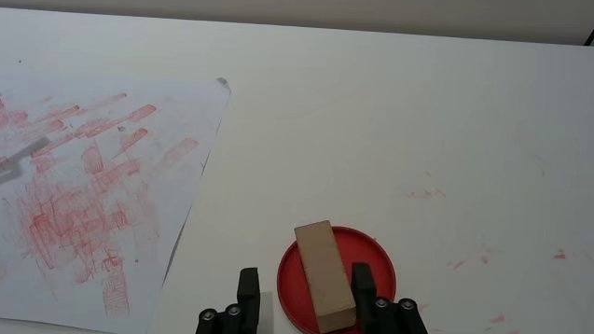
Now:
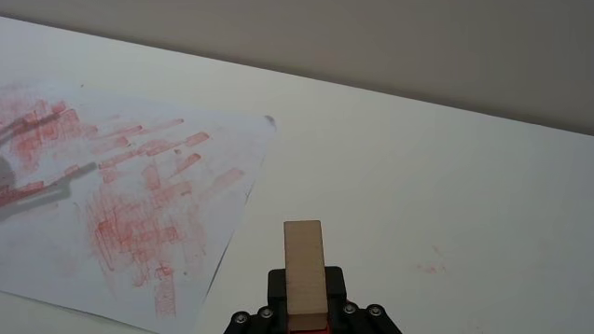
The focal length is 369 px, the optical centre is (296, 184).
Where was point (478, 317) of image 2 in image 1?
[480, 236]
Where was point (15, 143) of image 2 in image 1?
out of view
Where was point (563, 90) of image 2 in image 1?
[535, 0]
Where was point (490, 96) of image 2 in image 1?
[461, 18]
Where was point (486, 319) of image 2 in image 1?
[488, 236]
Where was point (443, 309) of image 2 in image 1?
[443, 233]
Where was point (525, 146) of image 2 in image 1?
[503, 62]
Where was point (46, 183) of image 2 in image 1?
out of view
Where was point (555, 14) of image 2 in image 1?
out of view
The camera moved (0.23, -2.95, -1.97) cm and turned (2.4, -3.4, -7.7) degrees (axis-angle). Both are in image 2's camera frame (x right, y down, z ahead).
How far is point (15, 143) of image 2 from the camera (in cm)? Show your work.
Match in image 1: out of view, so can't triangulate
Estimated depth: about 32.8 cm
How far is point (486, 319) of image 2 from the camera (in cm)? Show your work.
Match in image 1: (488, 236)
Lens distortion: small
Corrected for the turn = (488, 236) rotated by (-2.4, 3.4, 7.7) degrees = (508, 282)
Parallax in y = 282 - 319 = -37 px
Pixels from centre = 282 - 184 = 98 px
Depth = (focal length * move down - pixels from centre * move ahead) / parallax = (369 * (-2.95) - 98 * (-1.97)) / (-37) = (-1088.55 - (-193.06)) / (-37) = -895.49 / (-37) = 24.2 cm
